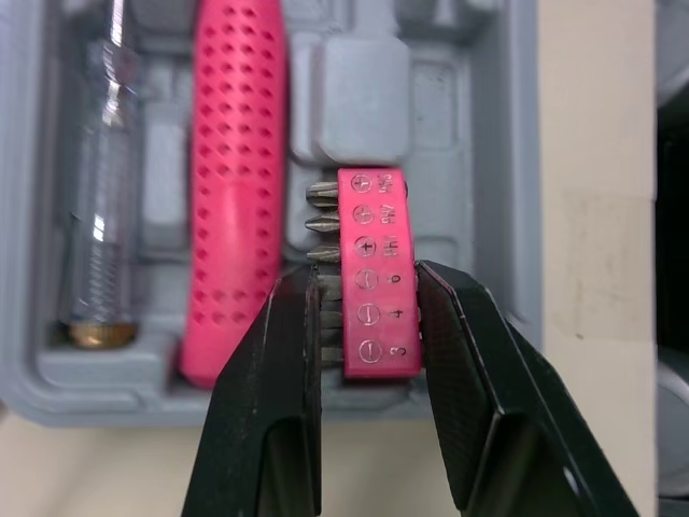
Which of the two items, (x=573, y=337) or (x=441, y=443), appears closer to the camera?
(x=441, y=443)

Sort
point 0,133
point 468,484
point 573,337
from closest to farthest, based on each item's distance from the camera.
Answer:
point 468,484
point 0,133
point 573,337

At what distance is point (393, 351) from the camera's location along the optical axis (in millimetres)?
90

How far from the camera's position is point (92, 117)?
0.098 m

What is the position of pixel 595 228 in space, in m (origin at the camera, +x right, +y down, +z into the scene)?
(0.073, -0.009, 0.123)

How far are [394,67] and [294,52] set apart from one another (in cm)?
2.5

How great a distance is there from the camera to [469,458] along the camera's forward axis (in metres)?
0.062

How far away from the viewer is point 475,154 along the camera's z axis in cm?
11.2

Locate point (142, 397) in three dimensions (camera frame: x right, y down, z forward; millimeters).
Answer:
(-45, 31, 93)

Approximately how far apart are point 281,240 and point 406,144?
0.122 feet

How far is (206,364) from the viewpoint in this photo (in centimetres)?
9.5

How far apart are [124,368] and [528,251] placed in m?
0.101

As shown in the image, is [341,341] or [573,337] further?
[573,337]

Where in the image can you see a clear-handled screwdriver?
(96, 215)

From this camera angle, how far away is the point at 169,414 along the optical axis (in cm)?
9.3

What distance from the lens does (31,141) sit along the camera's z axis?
88mm

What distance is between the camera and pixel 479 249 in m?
0.112

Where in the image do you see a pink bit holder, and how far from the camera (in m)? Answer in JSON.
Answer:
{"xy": [375, 215], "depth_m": 0.095}

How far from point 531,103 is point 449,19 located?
31mm
